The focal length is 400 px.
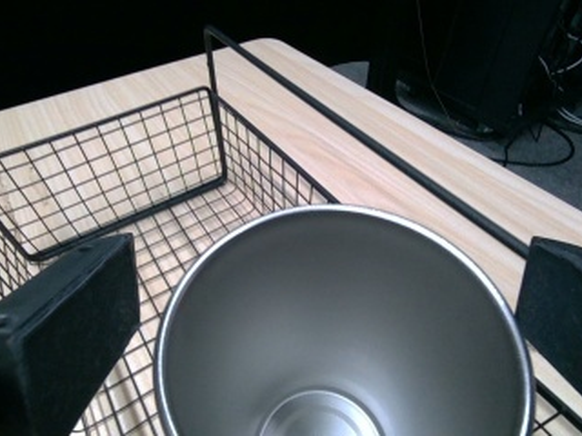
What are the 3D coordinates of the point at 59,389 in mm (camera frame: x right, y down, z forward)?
(-37, 27, 61)

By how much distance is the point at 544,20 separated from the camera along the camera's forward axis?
111.6 centimetres

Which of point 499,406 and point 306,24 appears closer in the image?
point 499,406

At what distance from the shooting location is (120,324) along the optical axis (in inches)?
3.14

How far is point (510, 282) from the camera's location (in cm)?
23.8

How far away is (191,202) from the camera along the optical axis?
289mm

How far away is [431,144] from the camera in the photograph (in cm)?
33.8

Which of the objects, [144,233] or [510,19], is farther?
[510,19]

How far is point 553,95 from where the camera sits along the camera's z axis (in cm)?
141.1

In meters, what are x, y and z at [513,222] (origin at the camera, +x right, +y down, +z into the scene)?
(0.153, 0.003, 0.272)

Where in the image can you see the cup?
(348,335)

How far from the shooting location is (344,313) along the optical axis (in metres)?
0.145

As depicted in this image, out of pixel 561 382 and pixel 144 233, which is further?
pixel 144 233

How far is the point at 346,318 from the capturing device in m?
0.147

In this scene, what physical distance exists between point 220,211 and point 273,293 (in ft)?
0.500

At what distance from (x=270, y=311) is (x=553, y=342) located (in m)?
0.087

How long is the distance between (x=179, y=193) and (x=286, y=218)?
0.644 ft
